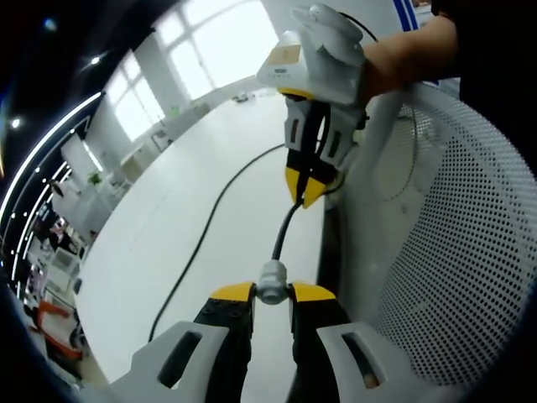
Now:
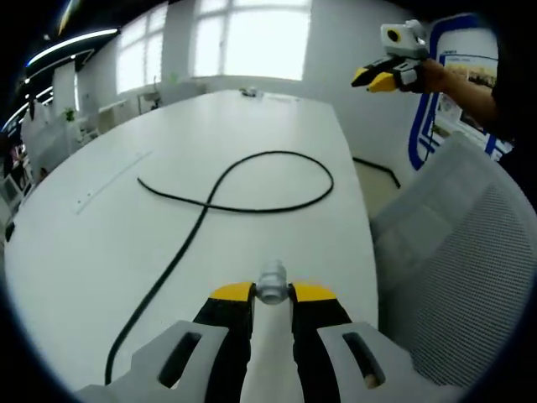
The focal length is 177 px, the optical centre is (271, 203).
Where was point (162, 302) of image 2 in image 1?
[184, 283]
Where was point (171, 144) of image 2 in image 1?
[183, 179]
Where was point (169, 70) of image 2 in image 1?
[168, 104]
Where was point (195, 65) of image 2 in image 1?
[188, 91]
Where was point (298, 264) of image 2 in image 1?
[257, 243]
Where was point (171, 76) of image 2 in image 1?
[172, 108]
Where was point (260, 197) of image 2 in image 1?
[239, 201]
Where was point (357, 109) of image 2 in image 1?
hidden
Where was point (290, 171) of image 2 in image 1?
[264, 169]
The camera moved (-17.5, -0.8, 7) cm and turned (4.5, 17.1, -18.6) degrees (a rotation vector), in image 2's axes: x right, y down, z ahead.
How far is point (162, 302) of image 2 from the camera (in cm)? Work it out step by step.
Match in image 1: (184, 283)
Lens distortion: too large to triangulate
Depth ≈ 15.0 cm
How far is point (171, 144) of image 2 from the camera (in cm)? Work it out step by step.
Match in image 1: (183, 179)
Lens distortion: too large to triangulate
Depth ≈ 45.2 cm
